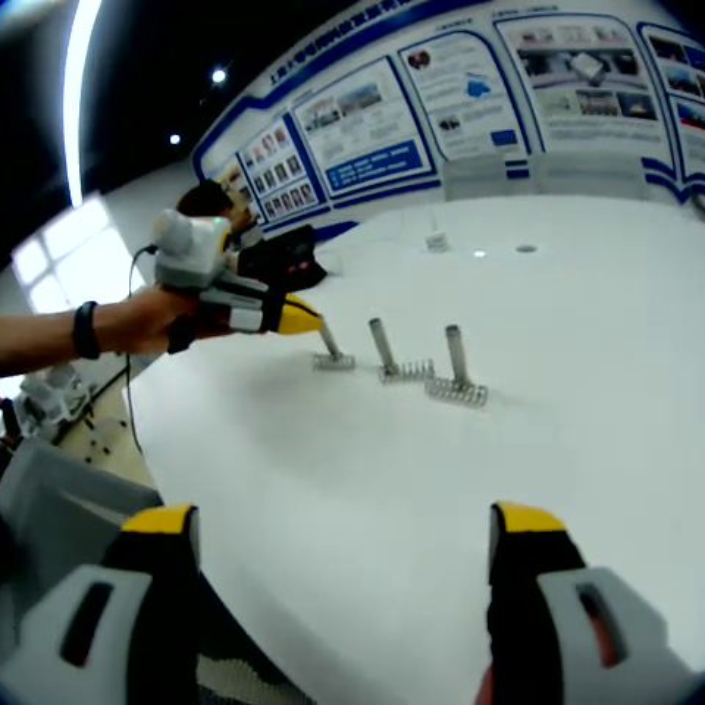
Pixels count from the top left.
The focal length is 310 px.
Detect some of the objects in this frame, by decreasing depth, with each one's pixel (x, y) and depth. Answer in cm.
blue white wall poster: [281, 185]; 292.7 cm
blue white wall poster: [360, 129]; 198.3 cm
metal spring: [320, 362]; 36.1 cm
metal spring: [417, 370]; 28.6 cm
metal rod: [376, 326]; 27.4 cm
metal spring: [472, 395]; 23.5 cm
metal rod: [457, 354]; 22.7 cm
black wristband: [84, 338]; 22.6 cm

